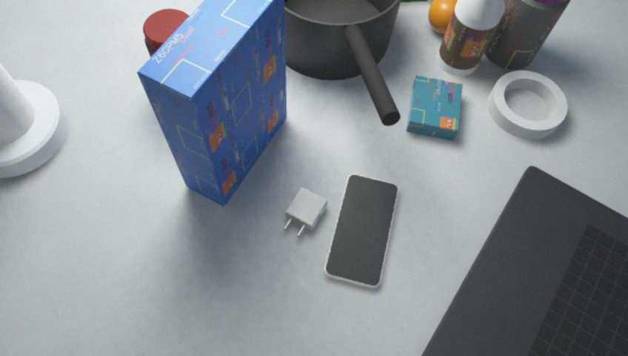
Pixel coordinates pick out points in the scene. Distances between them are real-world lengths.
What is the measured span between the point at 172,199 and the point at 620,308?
562mm

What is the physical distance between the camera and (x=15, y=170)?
2.046 feet

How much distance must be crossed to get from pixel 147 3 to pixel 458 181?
0.566 metres

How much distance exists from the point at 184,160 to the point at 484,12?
0.431 m

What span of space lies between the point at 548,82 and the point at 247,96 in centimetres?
45.8

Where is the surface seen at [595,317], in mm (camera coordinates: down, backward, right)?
(162, -567, 328)

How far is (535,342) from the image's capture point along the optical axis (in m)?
0.551

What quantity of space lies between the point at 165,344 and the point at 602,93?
0.712 m

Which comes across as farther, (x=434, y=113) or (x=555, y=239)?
(x=434, y=113)

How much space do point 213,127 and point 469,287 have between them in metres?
0.351

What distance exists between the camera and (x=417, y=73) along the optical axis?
74.4 cm

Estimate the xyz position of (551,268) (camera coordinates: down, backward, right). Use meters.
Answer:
(0.111, -0.593, 0.290)

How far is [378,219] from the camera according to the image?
620 mm

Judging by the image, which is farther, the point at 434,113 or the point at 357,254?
the point at 434,113

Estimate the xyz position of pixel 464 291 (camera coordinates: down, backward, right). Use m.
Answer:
(0.134, -0.576, 0.179)

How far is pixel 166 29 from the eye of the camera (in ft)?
1.972

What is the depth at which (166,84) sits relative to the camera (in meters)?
0.431

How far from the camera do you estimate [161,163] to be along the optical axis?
0.655 m

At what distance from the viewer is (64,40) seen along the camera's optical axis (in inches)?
29.49

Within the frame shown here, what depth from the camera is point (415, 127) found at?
0.679 m
